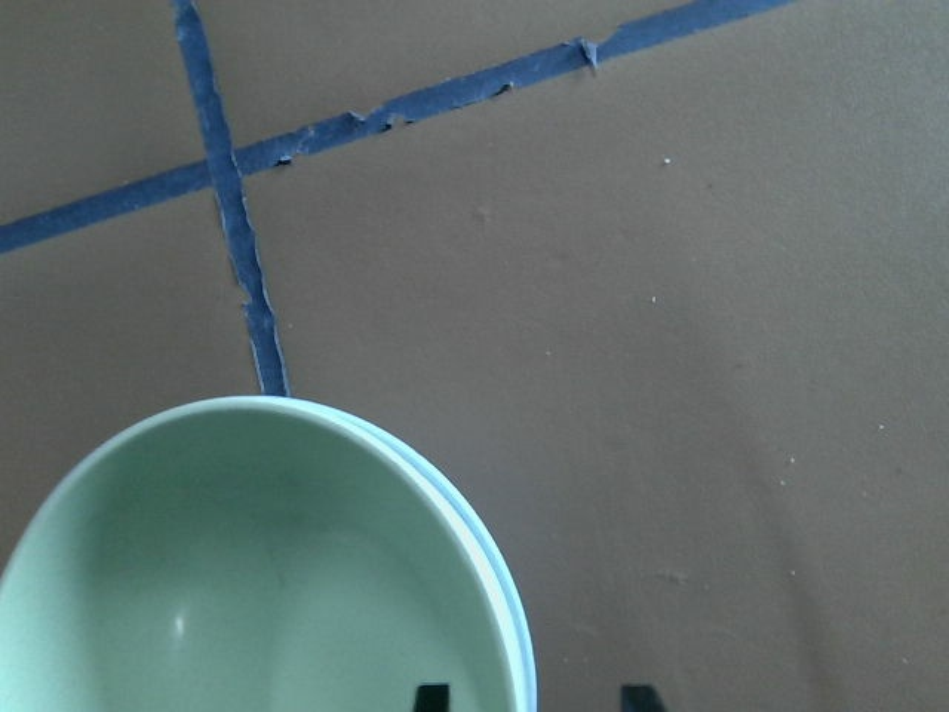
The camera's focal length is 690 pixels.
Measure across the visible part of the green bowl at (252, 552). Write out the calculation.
True span ≈ 12.9 cm
Edges: (14, 554), (498, 554)
Span in pixels = 498 − 14 = 484 px
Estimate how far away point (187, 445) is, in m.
0.185
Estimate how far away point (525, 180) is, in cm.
22.2
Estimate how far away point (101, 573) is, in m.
0.191
